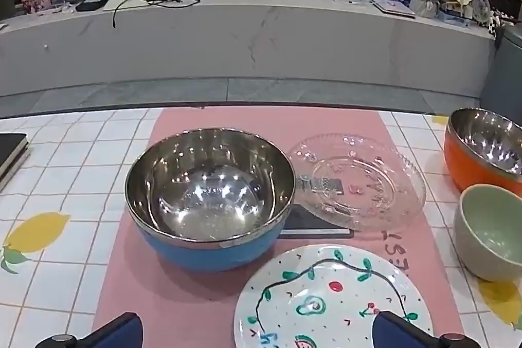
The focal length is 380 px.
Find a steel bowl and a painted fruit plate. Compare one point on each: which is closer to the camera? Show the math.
Steel bowl: pixel (210, 194), depth ≈ 32.6 cm
Painted fruit plate: pixel (305, 312), depth ≈ 28.5 cm
Compare the depths: 28.5 < 32.6
Closer to the camera: painted fruit plate
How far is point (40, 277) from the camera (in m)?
0.301
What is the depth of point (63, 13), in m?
1.260
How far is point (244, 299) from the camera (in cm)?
28.5
